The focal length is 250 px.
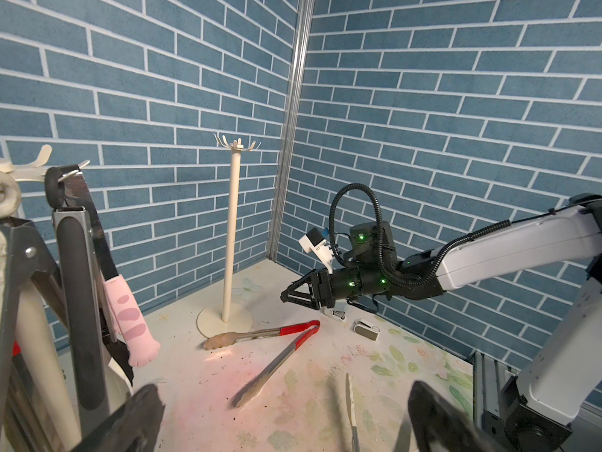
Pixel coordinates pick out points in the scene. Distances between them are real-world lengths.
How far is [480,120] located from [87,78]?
32.05 inches

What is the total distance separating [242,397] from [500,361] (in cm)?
70.3

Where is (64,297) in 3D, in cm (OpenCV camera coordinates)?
(-15.0, 4.2, 14.7)

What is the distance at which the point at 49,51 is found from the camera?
0.366 m

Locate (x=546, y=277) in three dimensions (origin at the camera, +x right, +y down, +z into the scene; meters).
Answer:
(0.576, 0.114, 0.633)

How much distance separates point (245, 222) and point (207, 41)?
0.479m

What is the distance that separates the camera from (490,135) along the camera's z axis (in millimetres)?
644

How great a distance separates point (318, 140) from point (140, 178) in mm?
555

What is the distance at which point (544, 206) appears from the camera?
2.019ft

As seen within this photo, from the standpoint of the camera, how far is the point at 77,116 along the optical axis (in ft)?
1.348

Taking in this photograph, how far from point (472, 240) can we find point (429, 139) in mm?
396

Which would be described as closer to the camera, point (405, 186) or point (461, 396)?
point (461, 396)

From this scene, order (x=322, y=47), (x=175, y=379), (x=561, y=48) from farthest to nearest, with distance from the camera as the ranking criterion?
(x=322, y=47) > (x=561, y=48) > (x=175, y=379)

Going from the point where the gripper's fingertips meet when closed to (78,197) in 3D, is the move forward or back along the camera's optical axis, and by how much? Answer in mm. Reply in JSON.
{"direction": "forward", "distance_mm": 69}

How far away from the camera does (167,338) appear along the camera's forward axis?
0.535 meters

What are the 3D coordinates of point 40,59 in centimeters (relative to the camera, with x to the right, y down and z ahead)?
(-38.5, -23.0, 36.0)

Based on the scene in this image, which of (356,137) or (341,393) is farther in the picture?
(356,137)

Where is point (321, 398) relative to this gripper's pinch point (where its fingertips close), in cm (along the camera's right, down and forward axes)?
(4.5, 26.9, 40.0)

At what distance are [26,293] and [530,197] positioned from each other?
2.795 ft

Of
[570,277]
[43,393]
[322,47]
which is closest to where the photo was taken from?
[43,393]

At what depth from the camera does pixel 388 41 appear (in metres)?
0.718

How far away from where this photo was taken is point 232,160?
494 mm

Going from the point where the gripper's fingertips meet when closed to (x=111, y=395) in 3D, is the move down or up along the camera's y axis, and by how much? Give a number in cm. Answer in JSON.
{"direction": "down", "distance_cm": 6.2}

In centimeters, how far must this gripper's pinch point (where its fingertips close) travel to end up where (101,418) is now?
16.0

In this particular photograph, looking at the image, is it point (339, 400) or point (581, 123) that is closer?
point (339, 400)

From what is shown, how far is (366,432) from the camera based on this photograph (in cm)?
45.3

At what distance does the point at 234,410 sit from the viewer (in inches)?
16.98
